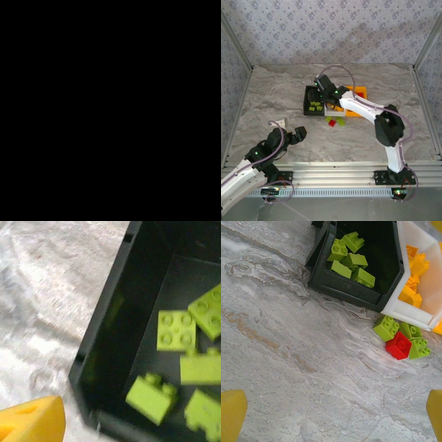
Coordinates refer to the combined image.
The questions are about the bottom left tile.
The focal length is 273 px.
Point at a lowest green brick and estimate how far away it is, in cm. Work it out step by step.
Location: (207, 415)
Opposite edges: (201, 429), (219, 402)
Size in pixels = √((219 − 201)² + (429 − 402)²) = 32 px
Actual size ≈ 2.2 cm
Depth = focal length × actual size / size in pixels = 273 × 2.2 / 32 = 18.8 cm
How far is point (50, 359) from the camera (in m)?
0.28
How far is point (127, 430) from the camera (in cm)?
19.4
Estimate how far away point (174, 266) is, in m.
0.26
